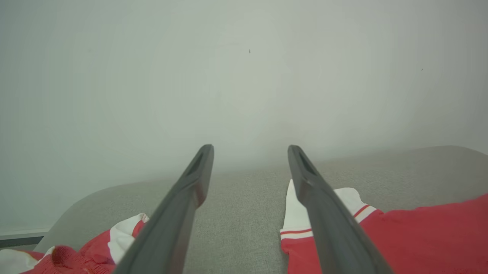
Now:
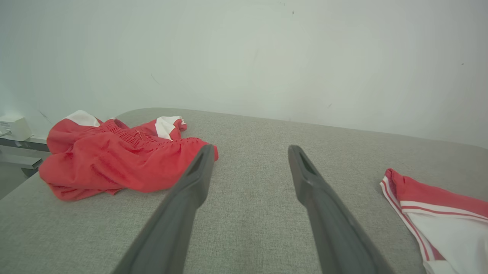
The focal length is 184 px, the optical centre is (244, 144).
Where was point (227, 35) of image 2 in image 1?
[181, 86]
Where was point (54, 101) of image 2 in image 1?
out of view
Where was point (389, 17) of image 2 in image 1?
[343, 43]
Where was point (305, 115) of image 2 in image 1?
[281, 149]
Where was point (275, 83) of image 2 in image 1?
[244, 125]
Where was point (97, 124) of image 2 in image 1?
[31, 261]
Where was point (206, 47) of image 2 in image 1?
[160, 103]
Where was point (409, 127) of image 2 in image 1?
[380, 138]
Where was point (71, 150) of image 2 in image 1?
out of view
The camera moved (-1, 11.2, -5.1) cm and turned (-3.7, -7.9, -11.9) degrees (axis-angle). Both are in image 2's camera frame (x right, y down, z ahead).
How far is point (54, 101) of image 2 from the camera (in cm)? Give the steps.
Match in image 1: out of view, so can't triangulate
Depth: about 63.4 cm
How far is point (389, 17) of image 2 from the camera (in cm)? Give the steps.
Match in image 1: (343, 43)
Lens distortion: too large to triangulate
Depth: about 48.1 cm
